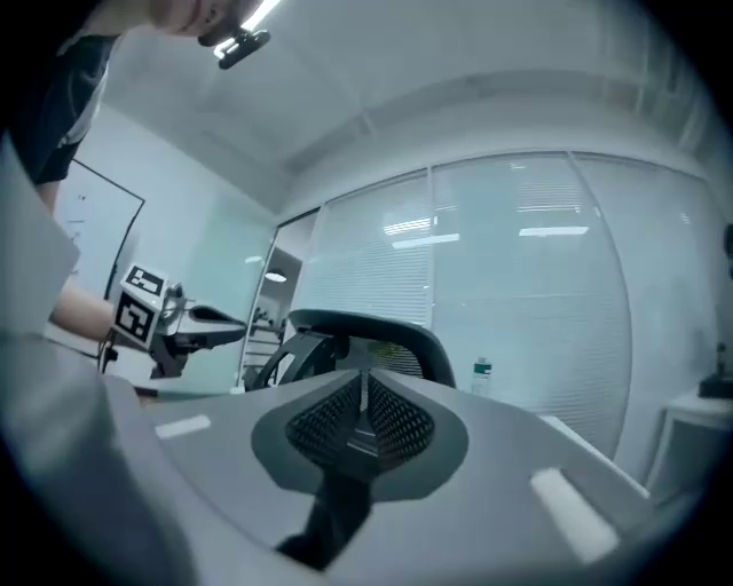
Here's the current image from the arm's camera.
What's the depth to pixel (383, 177)?
A. 1.32 meters B. 2.17 meters
A
Of pixel (328, 213) and pixel (494, 198), which one is farther from the camera?
A. pixel (328, 213) B. pixel (494, 198)
A
Between pixel (394, 189) and pixel (269, 180), how much farther out is the latter?
A. 0.50 meters B. 1.46 meters C. 0.29 meters D. 0.85 meters
D
Need depth of pixel (217, 366) from the camera.
A. 1.48 meters B. 1.05 meters
A
So how far away from us is pixel (345, 172) in this picture?
A. 1.69 meters B. 3.47 meters
A
